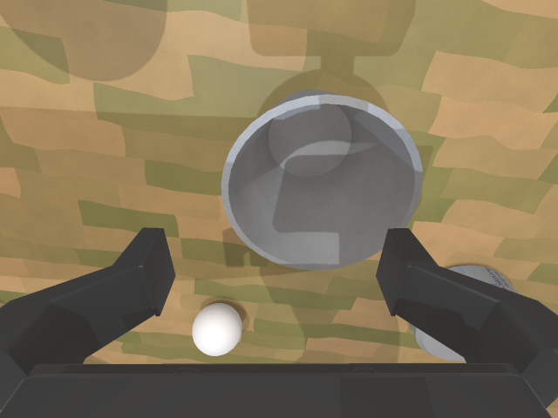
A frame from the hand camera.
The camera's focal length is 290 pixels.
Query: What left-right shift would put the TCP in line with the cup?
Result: Right by 2.9 centimetres
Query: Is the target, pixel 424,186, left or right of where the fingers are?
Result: Right
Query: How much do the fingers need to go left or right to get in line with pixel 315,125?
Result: Right by 2.3 centimetres
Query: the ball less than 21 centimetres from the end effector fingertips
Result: Yes
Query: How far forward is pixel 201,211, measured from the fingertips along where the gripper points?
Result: 10.1 centimetres
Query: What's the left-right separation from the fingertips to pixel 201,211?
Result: Left by 5.5 centimetres
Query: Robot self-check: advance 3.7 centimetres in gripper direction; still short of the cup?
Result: Yes
